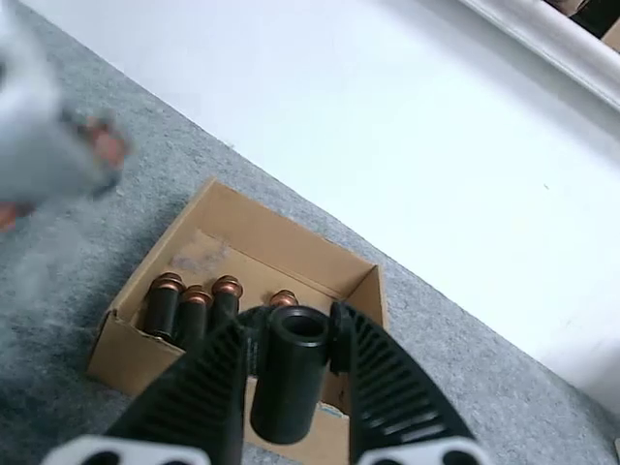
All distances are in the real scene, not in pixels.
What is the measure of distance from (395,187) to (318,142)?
0.097m

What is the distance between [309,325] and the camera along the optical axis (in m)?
0.123

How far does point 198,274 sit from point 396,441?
10.00 inches

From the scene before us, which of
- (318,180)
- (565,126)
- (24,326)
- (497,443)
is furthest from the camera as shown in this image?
(318,180)

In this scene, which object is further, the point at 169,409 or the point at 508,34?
the point at 508,34

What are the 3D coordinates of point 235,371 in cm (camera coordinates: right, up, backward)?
(-1.9, -3.1, -9.7)

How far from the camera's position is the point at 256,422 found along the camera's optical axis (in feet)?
0.420

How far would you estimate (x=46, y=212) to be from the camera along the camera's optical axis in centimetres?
28.6

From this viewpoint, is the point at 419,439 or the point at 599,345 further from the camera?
the point at 599,345

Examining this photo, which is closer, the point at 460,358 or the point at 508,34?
the point at 508,34

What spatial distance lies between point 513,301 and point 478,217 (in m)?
0.107

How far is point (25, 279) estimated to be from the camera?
9.52 inches

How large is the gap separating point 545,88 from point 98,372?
41.3cm

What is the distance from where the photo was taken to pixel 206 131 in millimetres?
505

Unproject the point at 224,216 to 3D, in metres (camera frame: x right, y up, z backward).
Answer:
(-0.076, 0.013, -0.342)

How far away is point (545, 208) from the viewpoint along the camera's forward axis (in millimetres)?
438

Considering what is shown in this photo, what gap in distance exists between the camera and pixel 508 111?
1.357ft

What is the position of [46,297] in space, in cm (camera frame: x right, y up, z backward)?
(-15.1, -3.5, -24.0)

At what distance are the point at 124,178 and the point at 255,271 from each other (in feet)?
0.433

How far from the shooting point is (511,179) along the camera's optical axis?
1.432ft

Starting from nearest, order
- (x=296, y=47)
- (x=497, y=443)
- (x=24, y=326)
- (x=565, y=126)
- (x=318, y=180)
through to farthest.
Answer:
(x=24, y=326) < (x=497, y=443) < (x=565, y=126) < (x=296, y=47) < (x=318, y=180)

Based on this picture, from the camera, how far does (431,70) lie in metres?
0.417

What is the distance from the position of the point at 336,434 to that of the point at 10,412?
150 millimetres
